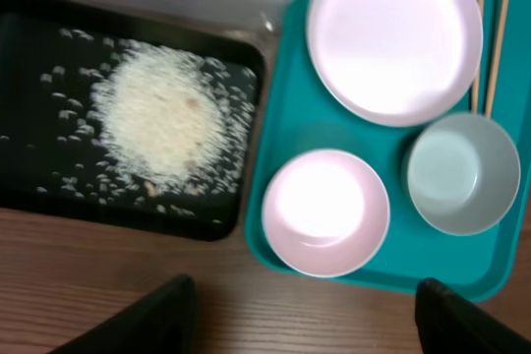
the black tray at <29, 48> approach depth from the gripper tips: 10 in.
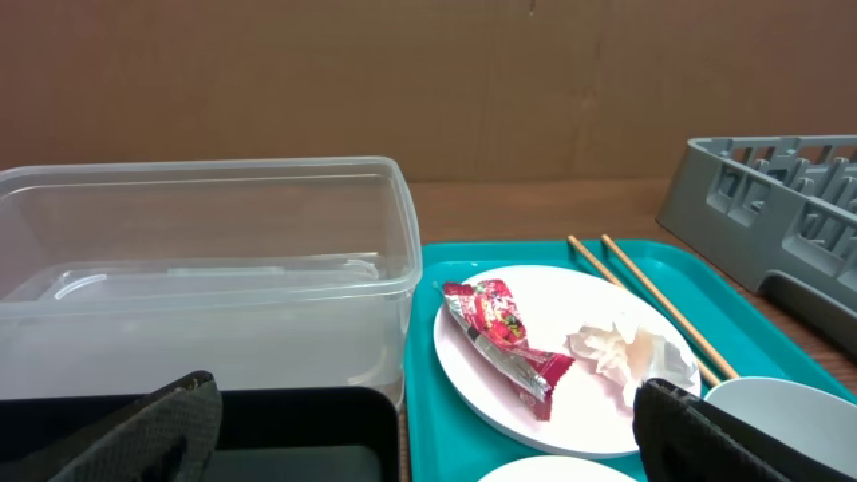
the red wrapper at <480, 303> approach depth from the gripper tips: 9 in.
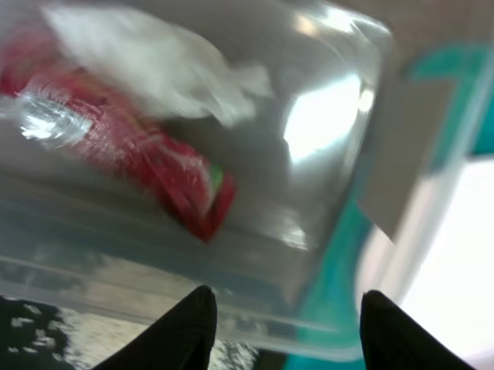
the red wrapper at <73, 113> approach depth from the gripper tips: 5 in.
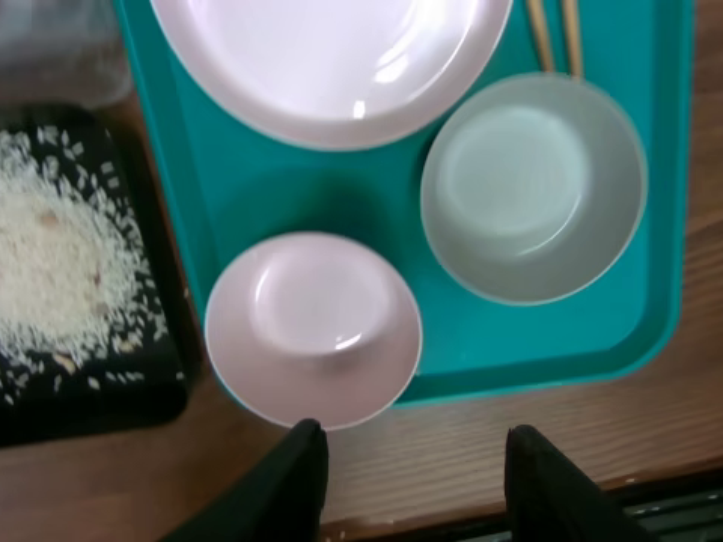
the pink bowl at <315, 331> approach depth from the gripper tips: 8 in.
